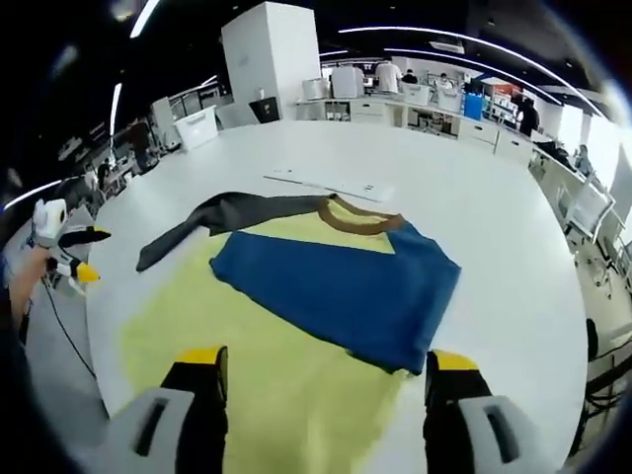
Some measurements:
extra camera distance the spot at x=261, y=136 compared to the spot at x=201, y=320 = 23.2 inches
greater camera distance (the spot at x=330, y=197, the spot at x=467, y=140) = the spot at x=467, y=140
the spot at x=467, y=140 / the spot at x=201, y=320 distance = 87.3 inches
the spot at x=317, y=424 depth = 5.2 inches
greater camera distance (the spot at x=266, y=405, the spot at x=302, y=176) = the spot at x=302, y=176
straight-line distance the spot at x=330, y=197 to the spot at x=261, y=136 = 27.1 inches
